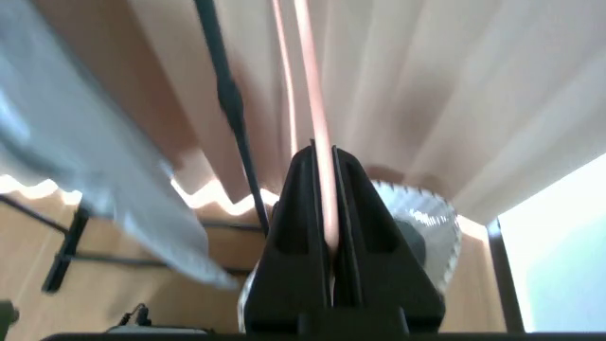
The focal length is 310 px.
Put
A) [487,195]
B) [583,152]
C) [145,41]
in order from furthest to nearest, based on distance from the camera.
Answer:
[487,195] > [583,152] > [145,41]

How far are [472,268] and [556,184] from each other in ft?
1.262

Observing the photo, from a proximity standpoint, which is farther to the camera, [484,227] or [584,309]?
[484,227]

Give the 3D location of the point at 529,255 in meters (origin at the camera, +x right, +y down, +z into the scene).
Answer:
(0.719, 0.265, 0.948)

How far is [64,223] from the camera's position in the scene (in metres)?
1.113

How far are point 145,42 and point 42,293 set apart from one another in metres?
0.976

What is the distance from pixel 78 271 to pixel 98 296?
118mm

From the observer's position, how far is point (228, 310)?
100.1cm

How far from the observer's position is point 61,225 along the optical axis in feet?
3.568

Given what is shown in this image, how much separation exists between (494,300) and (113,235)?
53.24 inches

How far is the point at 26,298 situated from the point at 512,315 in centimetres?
158.3

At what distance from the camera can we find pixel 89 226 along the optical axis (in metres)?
1.109

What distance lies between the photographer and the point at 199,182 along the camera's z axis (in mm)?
1127

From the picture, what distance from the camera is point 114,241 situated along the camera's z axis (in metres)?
1.087

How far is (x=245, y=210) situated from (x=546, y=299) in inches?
39.52

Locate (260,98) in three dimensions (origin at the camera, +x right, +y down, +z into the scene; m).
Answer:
(-0.089, -0.161, 0.683)

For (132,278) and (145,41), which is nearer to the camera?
(145,41)

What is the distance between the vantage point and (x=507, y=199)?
985mm

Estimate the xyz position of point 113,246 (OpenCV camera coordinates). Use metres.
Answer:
(-0.667, 0.270, 1.078)

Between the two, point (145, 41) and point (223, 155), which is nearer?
point (145, 41)

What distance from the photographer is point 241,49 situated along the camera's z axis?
0.558m

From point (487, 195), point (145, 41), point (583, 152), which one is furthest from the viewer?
point (487, 195)

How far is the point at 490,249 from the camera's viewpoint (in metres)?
1.093
